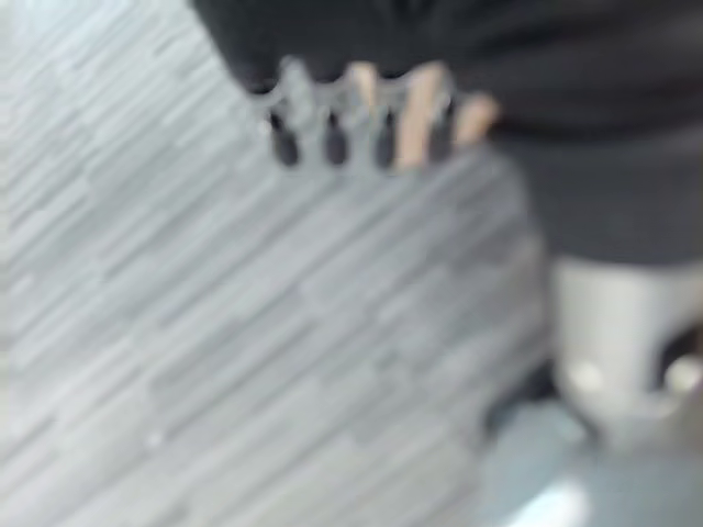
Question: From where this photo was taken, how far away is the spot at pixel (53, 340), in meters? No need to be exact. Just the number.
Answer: 0.63

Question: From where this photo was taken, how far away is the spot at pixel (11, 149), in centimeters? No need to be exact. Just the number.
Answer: 85

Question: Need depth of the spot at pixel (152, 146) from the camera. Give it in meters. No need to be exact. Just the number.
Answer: 0.72

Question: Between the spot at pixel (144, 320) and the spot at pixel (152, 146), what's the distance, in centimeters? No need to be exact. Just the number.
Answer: 38

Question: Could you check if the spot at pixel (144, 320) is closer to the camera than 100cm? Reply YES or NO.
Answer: YES

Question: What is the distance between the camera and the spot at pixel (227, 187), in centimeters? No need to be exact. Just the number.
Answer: 63

